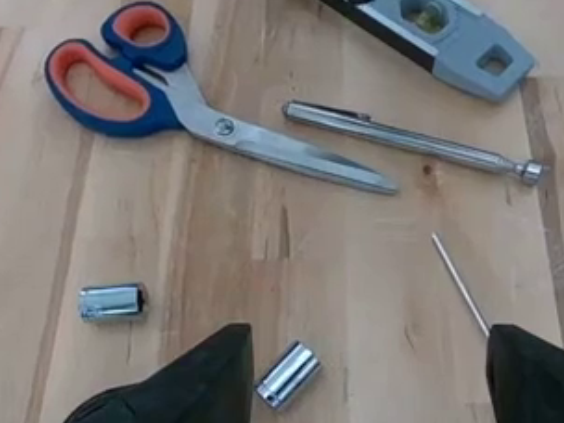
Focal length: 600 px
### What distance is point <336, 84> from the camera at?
12.6 inches.

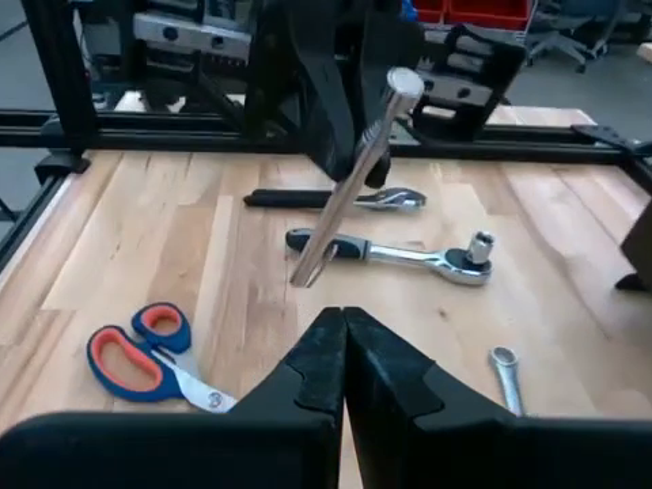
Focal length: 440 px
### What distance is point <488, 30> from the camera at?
8.3 inches.

